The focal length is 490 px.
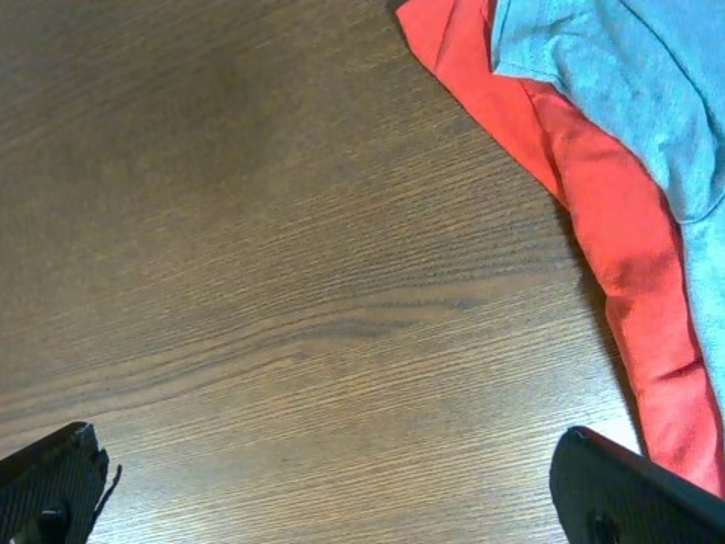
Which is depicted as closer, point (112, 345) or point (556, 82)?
point (556, 82)

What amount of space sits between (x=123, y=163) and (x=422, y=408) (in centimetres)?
22.1

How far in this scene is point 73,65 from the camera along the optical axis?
0.909ft

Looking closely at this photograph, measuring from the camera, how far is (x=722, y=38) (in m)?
0.217

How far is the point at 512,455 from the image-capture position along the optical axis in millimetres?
265

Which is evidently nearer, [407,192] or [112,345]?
[407,192]

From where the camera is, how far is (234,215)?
272 mm

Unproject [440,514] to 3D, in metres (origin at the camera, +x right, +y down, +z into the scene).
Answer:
(0.042, 0.133, 0.272)

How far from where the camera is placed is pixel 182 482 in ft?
0.953

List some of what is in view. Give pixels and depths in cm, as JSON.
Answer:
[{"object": "red garment", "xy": [603, 227], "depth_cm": 23.4}, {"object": "grey-blue garment", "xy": [694, 105], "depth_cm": 21.8}]

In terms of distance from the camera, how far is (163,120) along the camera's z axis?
0.896 feet

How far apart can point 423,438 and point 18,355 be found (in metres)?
0.258

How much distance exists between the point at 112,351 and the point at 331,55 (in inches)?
8.47

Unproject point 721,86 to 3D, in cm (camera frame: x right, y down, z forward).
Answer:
(15.1, -7.8, 21.6)

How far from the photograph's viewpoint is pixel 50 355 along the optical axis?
0.967ft

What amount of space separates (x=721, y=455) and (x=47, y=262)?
0.377 metres

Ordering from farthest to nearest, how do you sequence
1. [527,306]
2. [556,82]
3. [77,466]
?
[527,306], [556,82], [77,466]

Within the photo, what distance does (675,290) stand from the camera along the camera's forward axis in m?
0.228
